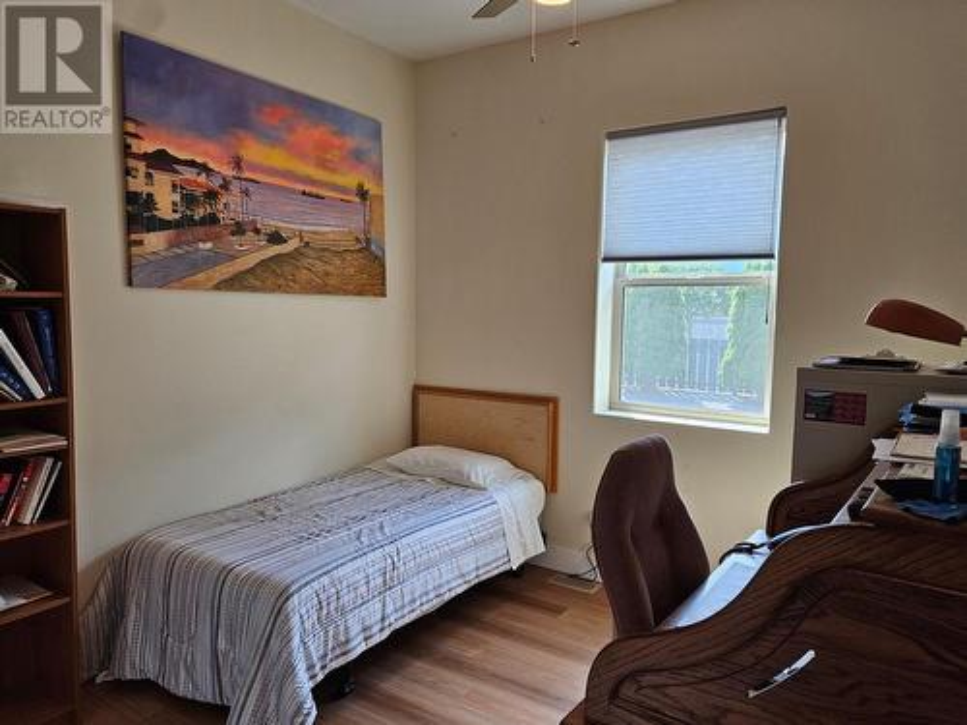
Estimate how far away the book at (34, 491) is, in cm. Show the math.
Edges: (42, 457), (27, 525)
Real size ≈ 22.3 cm
Apparent size = √((42 − 27)² + (525 − 457)²) = 70 px
Focal length ≈ 650 px
Distance from the camera = focal length × real size / apparent size = 650 × 22.3 / 70 = 207.1 cm
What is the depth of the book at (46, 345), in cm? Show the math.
Edges: (40, 307), (53, 393)
Real size ≈ 27.9 cm
Apparent size = √((53 − 40)² + (393 − 307)²) = 87 px
Distance from the camera = focal length × real size / apparent size = 650 × 27.9 / 87 = 208.4 cm
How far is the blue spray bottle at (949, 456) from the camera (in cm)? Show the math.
Edges: (952, 408), (944, 503)
Real size ≈ 12.5 cm
Apparent size = √((952 − 944)² + (503 − 408)²) = 95 px
Distance from the camera = focal length × real size / apparent size = 650 × 12.5 / 95 = 85.5 cm
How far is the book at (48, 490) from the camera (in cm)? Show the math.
Edges: (60, 459), (35, 522)
Real size ≈ 22.0 cm
Apparent size = √((60 − 35)² + (522 − 459)²) = 68 px
Distance from the camera = focal length × real size / apparent size = 650 × 22.0 / 68 = 210.3 cm
